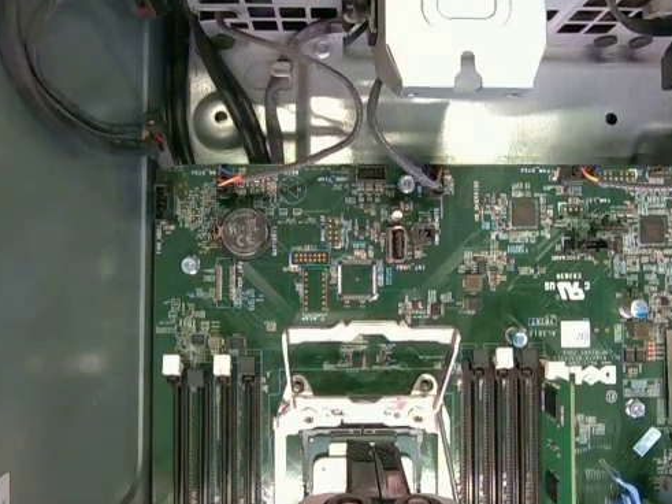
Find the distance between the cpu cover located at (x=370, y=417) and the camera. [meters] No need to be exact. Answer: 0.23 meters.
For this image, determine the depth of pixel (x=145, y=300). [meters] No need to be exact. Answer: 0.23 meters.
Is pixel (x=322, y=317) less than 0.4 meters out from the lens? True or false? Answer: True.
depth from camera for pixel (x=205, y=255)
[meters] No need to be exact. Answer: 0.24 meters.
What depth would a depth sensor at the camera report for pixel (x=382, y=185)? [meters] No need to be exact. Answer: 0.24 meters.
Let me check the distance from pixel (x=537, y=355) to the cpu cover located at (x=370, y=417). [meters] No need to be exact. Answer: 0.07 meters.
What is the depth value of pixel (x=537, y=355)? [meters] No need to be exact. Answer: 0.22 meters.
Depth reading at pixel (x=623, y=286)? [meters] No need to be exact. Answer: 0.24 meters.
